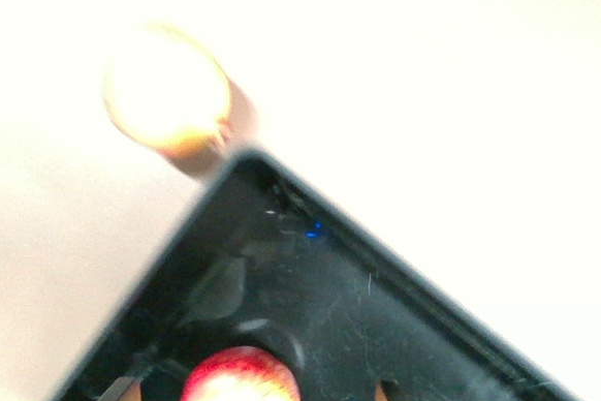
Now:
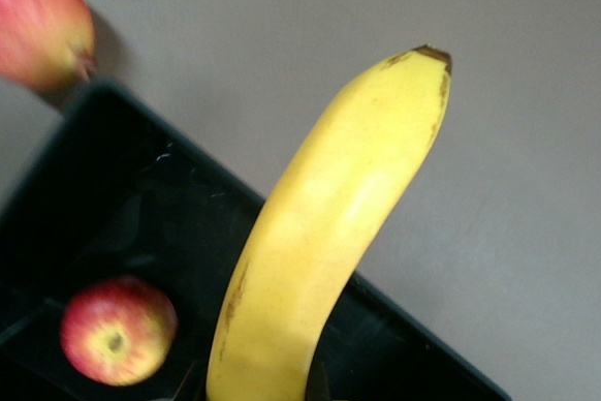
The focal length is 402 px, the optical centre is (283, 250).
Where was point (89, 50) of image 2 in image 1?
[225, 114]
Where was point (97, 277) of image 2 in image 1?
[213, 342]
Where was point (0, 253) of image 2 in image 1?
[130, 320]
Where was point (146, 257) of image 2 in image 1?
[264, 324]
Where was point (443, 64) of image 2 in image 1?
out of view
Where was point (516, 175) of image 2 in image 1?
out of view
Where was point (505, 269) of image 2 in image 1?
out of view
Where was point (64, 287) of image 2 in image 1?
[180, 351]
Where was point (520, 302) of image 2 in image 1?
out of view
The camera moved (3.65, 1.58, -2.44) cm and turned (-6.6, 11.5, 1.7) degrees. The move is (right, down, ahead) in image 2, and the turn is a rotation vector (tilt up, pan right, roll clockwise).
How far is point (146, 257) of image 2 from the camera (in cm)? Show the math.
In image 1: (264, 324)
Lens distortion: small
Corrected for the turn = (264, 324) rotated by (6.6, -11.5, -1.7) degrees = (184, 280)
Parallax in x = 184 - 146 = 38 px
Pixels from centre = 184 - 283 = -99 px
Depth = (focal length * move right - pixels from centre * move ahead) / parallax = (402 * 3.65 - (-99) * (-2.44)) / 38 = (1467.3 - 241.56) / 38 = 1225.74 / 38 = 32.3 cm
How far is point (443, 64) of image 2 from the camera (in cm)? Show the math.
In image 1: out of view, so can't triangulate
Estimated depth ≈ 12.3 cm
